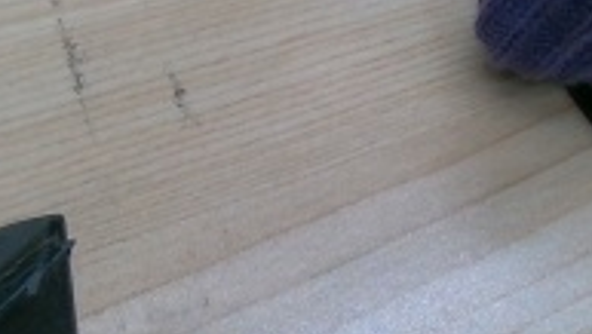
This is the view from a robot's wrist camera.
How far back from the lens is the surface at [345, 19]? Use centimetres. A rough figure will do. ~17 centimetres.
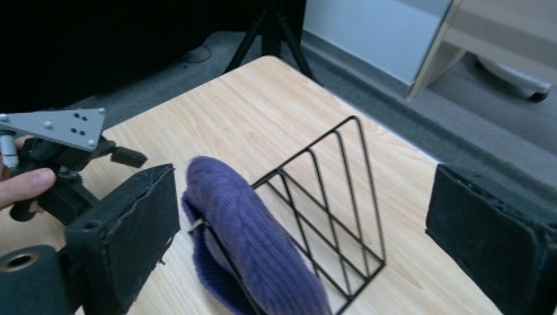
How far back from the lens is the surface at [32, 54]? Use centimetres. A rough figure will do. ~117 centimetres.
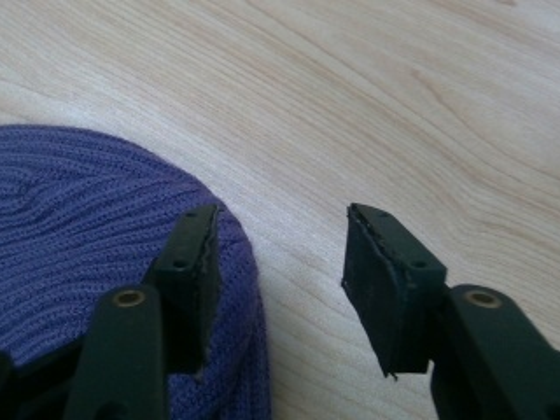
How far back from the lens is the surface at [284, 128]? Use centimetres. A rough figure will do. ~16 centimetres.
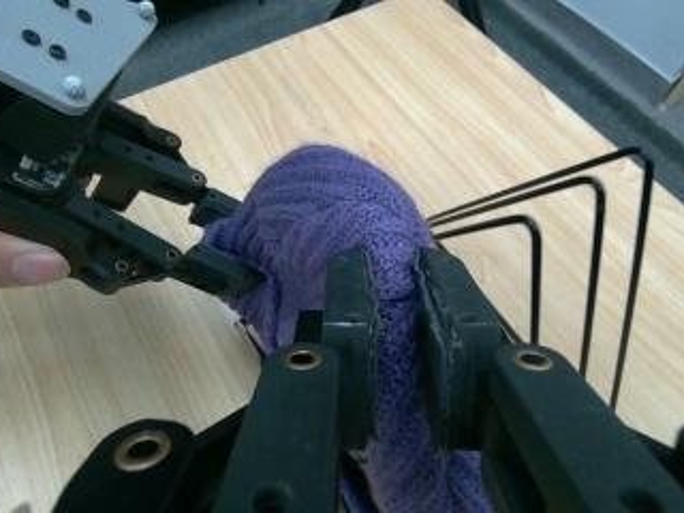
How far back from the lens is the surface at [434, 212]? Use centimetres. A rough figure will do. ~37 centimetres.
